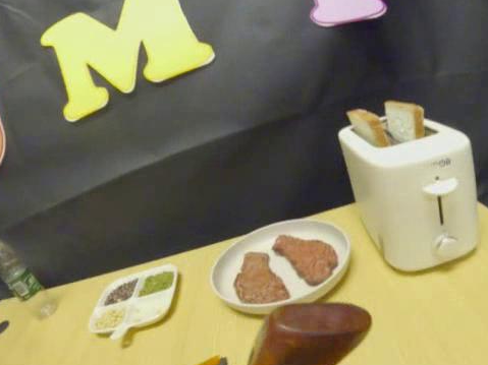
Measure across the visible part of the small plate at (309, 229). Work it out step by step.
Real size ≈ 20.0 cm
Edges: (212, 285), (350, 246)
Size in the image = √((350 − 212)² + (285 − 246)²) = 143 px
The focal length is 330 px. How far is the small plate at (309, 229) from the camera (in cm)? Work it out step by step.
Distance from the camera = focal length × real size ÷ size in the image = 330 × 20.0 ÷ 143 = 46.2 cm
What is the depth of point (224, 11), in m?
0.53
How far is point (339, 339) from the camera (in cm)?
7.4
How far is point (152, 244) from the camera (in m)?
0.72
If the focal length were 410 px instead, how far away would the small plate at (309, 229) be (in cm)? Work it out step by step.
Distance from the camera = focal length × real size ÷ size in the image = 410 × 20.0 ÷ 143 = 57.3 cm
